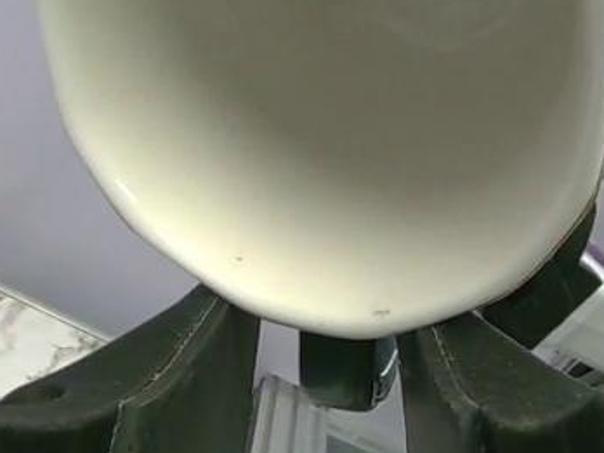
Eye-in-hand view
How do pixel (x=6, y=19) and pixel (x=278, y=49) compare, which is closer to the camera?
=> pixel (x=278, y=49)
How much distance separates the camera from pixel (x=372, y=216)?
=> about 119 millimetres
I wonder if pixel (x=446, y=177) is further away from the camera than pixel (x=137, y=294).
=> no
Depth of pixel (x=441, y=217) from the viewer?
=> about 112 millimetres
